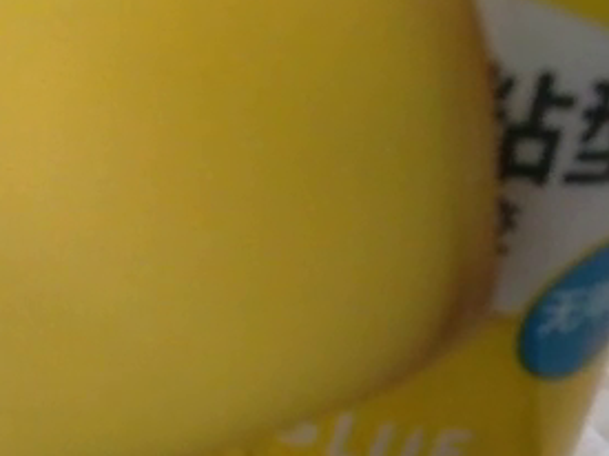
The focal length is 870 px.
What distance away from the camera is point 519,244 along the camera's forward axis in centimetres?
3.6

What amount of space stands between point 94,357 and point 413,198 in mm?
13

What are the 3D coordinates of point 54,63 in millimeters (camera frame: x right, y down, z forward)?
(-8, -5, 29)

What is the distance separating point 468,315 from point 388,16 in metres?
0.01

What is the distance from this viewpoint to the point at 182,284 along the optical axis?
0.03 m

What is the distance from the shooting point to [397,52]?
2.9 cm

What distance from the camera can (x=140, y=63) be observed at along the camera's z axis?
0.03 m

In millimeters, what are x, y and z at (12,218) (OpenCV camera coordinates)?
(-10, 0, 30)

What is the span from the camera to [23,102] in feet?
0.10

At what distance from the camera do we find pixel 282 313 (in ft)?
0.10

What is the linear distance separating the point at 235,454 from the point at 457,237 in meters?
0.02

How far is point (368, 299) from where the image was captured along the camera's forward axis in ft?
0.10

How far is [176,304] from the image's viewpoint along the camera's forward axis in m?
0.03

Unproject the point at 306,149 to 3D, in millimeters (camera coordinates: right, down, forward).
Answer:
(0, -3, 29)

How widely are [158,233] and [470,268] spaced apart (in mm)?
12

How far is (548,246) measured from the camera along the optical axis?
3.6 centimetres
